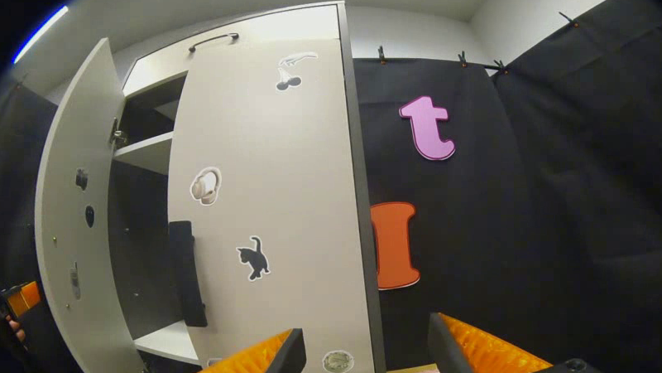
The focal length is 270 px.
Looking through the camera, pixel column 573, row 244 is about 61 centimeters away.
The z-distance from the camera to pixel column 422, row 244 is 83 centimeters.
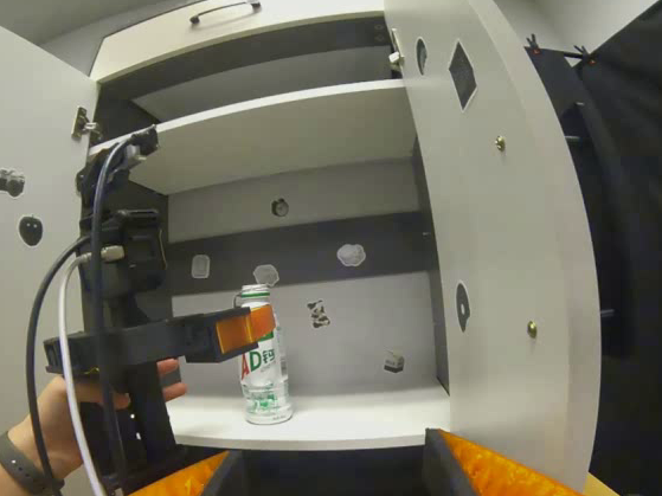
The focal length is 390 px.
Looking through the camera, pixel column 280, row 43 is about 51 centimeters away.
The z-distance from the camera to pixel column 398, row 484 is 51 centimeters.
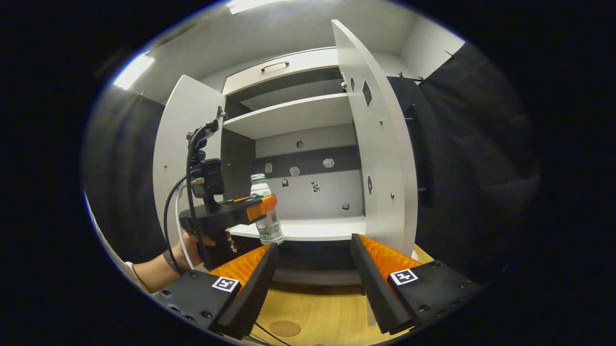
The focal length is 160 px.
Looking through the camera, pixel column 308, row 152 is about 71 centimeters away.
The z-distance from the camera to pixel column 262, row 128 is 61 centimeters.
